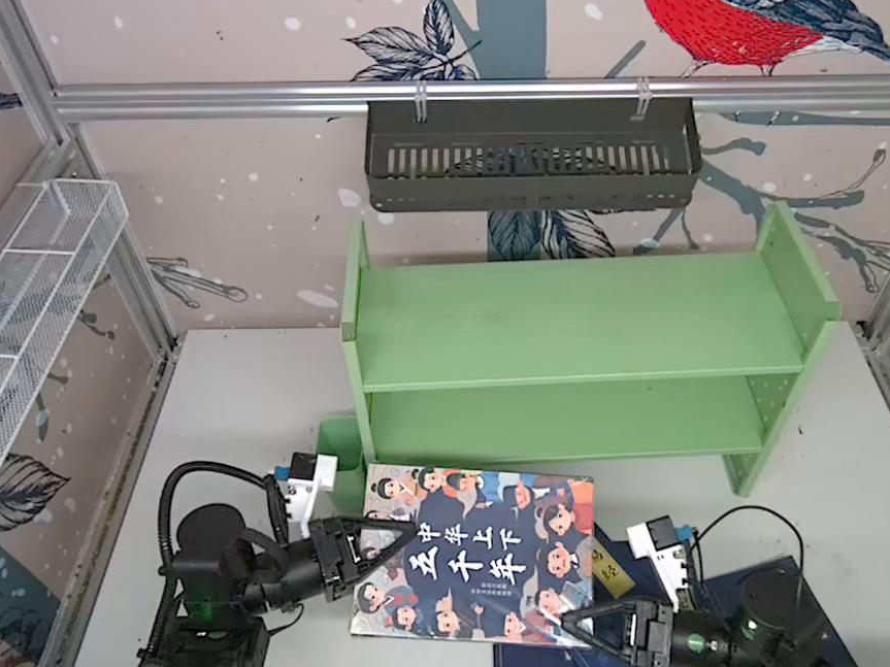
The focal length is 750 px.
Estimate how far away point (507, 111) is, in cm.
92.9
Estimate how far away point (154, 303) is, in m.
1.21
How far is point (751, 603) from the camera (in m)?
0.64
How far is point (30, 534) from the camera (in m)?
0.93
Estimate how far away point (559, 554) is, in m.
0.76
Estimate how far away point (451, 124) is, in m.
0.96
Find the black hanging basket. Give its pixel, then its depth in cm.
(423, 156), 95.0 cm
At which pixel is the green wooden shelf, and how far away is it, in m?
(591, 358), 0.817 m
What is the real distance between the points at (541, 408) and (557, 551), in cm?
25.1
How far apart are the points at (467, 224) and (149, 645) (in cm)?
71.8
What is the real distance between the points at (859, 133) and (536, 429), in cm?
59.0
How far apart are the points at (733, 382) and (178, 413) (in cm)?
81.0
